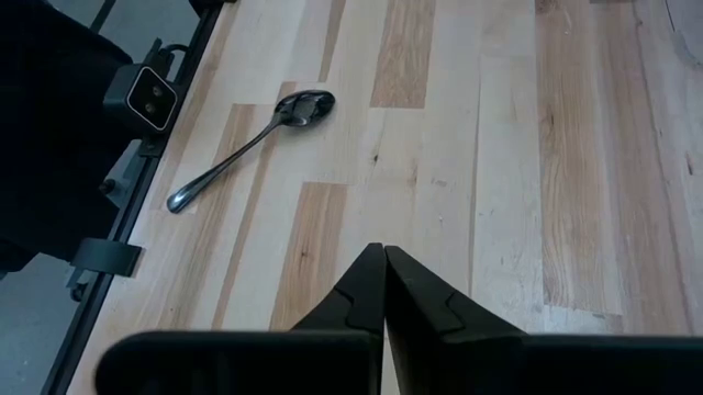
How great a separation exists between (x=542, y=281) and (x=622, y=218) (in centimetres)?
7.0

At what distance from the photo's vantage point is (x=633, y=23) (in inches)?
11.48

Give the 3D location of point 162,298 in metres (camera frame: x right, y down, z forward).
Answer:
(-0.144, 0.075, 0.269)

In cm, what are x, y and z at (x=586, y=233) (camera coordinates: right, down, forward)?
(15.6, 2.2, 23.5)

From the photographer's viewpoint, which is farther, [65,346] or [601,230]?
[65,346]

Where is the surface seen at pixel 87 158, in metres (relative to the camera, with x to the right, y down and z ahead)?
(-0.576, -0.091, 0.768)

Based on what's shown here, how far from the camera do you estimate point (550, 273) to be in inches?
9.04

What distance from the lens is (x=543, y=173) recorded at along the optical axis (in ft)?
0.840

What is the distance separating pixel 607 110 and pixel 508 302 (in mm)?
167

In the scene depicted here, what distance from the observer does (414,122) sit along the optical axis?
0.956 feet

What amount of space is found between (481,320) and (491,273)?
190 mm

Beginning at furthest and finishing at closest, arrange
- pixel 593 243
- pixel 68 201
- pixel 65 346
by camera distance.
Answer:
pixel 68 201 > pixel 65 346 > pixel 593 243

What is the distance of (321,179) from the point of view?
0.286 m

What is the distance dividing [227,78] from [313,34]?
9.5 cm

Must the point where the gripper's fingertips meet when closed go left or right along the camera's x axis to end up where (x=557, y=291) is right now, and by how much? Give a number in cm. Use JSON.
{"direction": "right", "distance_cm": 12.0}

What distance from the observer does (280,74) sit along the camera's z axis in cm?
33.7

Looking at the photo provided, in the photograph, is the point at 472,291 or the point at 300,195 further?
the point at 300,195

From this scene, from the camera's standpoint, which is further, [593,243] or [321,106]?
[321,106]

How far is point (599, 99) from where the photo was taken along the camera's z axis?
0.271 m

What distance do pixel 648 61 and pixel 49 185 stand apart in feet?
2.936

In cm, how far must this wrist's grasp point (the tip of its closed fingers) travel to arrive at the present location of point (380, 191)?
16.6

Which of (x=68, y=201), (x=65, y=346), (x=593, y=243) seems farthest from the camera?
(x=68, y=201)

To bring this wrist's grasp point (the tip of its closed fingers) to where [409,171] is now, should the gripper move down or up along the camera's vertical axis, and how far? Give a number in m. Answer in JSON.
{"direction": "up", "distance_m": 0.041}

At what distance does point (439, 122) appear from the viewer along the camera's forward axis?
287mm

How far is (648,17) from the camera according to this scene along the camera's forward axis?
292mm

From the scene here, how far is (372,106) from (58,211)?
2.274 ft

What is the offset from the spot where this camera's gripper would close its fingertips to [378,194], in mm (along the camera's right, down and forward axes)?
(10, -23, 163)
